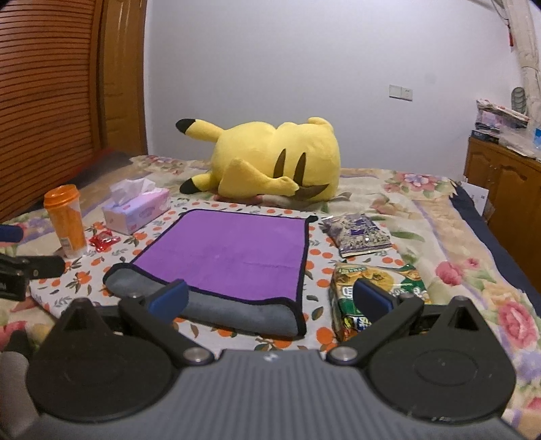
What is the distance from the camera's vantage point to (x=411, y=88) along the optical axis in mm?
1335

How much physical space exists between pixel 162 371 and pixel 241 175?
0.603 m

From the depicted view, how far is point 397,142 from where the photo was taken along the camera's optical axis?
1524 millimetres

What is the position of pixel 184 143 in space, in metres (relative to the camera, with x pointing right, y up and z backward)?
(-0.710, 0.647, -1.874)

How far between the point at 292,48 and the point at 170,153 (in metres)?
1.288

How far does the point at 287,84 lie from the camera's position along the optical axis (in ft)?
5.012

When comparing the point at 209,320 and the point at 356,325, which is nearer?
the point at 356,325

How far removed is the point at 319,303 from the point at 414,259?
250mm

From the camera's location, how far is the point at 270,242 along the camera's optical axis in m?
0.477

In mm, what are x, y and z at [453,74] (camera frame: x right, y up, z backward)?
(1286, 1050, -1179)

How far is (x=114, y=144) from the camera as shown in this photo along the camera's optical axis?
5.058ft

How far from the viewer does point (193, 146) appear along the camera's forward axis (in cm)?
186.8

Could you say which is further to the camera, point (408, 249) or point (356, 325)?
point (408, 249)

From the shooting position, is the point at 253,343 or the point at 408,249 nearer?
the point at 253,343

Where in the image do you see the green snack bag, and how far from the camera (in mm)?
[345,301], 289 mm

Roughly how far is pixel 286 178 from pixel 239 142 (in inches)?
6.92

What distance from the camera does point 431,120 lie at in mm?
1386

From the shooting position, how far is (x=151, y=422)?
0.031 m
